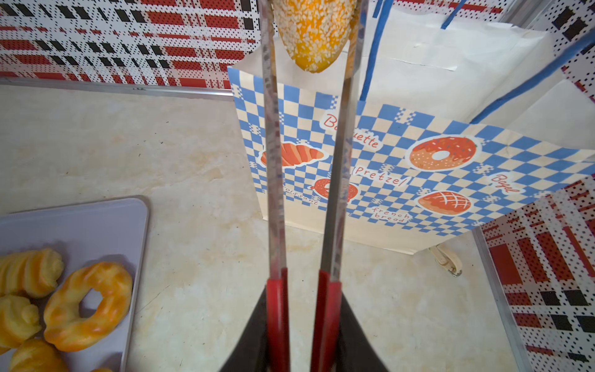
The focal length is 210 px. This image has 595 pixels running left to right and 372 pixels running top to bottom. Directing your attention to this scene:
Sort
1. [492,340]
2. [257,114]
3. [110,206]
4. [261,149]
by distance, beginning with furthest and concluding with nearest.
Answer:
[110,206] > [492,340] > [261,149] > [257,114]

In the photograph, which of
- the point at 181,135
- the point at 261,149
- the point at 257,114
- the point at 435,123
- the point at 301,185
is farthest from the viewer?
the point at 181,135

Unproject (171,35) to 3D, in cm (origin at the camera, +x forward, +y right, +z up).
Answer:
(45.8, -28.7, 30.2)

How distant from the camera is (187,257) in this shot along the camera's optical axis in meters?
0.349

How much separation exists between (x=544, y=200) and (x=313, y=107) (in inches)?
17.10

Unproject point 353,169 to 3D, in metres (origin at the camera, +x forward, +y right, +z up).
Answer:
(0.207, 0.051, 0.012)

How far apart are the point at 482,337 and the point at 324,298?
16.58 inches

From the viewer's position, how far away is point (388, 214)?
10.34 inches

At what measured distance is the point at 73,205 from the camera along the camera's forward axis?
1.198 feet

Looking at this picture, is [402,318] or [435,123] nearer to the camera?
[435,123]

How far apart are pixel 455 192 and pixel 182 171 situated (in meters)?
0.446

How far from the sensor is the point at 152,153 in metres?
0.436

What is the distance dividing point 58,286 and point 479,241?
0.748m

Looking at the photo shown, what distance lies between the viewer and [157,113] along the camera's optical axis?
484 millimetres

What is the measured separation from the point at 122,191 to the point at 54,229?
0.108m

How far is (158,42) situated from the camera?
47.0 cm

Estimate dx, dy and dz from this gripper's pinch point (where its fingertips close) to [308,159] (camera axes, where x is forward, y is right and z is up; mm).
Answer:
(114, 8, 71)

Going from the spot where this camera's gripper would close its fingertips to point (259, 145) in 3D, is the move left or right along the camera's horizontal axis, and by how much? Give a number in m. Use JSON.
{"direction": "left", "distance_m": 0.041}

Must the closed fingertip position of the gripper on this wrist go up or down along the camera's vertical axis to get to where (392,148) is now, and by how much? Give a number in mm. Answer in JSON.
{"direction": "up", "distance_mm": 77}

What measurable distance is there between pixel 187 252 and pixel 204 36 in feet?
1.404

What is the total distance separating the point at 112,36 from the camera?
461 millimetres

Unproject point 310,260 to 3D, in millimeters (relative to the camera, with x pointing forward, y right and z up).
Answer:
(358, 16, -126)

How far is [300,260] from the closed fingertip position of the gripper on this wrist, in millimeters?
274

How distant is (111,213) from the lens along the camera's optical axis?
14.62 inches

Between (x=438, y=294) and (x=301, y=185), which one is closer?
(x=301, y=185)

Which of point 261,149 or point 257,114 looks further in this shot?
point 261,149

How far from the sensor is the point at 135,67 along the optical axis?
0.526 meters
